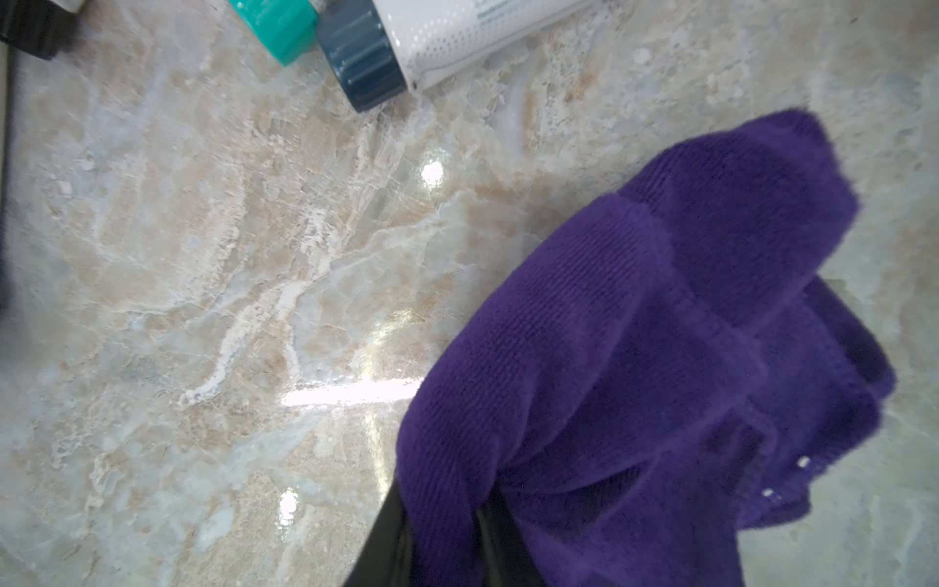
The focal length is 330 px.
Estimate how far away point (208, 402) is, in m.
0.164
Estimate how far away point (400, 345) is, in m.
0.150
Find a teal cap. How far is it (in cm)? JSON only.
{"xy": [277, 24], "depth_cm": 10.1}
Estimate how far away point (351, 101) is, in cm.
10.6
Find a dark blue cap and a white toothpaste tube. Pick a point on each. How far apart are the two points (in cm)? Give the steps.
Dark blue cap: pixel (363, 56), depth: about 9.8 cm
White toothpaste tube: pixel (483, 24), depth: about 10.2 cm
Gap across the image: about 3.8 cm
Depth gap = 10.2 - 9.8 = 0.4 cm
Total distance = sqrt(gap across the image^2 + depth gap^2) = sqrt(3.8^2 + 0.4^2) = 3.8 cm
